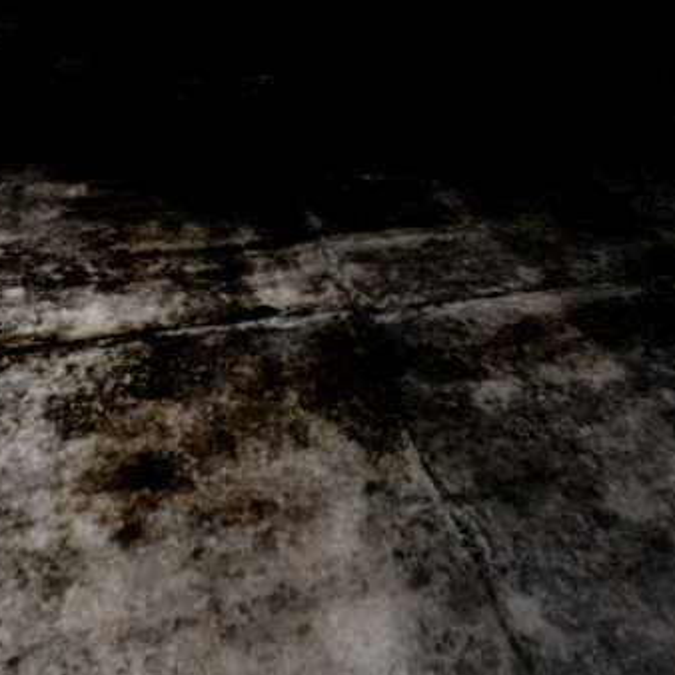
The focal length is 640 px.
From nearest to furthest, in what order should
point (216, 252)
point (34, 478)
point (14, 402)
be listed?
1. point (34, 478)
2. point (14, 402)
3. point (216, 252)

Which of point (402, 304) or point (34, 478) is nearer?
point (34, 478)

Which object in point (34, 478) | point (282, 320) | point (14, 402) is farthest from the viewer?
point (282, 320)

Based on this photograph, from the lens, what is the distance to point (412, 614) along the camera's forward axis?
8.83 ft

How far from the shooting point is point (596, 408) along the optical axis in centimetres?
364

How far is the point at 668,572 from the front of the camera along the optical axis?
116 inches

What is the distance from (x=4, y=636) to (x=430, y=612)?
157 cm

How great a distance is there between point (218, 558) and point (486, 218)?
11.6 feet

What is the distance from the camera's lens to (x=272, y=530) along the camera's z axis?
2900 millimetres

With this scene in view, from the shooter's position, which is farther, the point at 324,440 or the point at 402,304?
the point at 402,304

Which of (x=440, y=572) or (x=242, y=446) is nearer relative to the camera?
(x=440, y=572)

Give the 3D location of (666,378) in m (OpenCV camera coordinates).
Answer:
(1.91, 0.21, 3.89)

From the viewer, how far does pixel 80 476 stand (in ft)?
9.87

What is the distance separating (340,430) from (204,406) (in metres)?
0.71

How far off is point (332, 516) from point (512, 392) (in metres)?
1.30

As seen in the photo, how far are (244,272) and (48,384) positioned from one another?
4.77ft

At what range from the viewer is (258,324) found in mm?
3934

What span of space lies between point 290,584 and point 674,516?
178 centimetres

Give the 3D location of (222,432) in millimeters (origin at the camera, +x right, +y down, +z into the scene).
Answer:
(-576, 442, 3275)

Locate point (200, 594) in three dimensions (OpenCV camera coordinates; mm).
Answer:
(-537, 961, 2666)

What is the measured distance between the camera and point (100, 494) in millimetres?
2950

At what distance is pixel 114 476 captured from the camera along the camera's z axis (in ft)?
9.93

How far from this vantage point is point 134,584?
8.76 ft
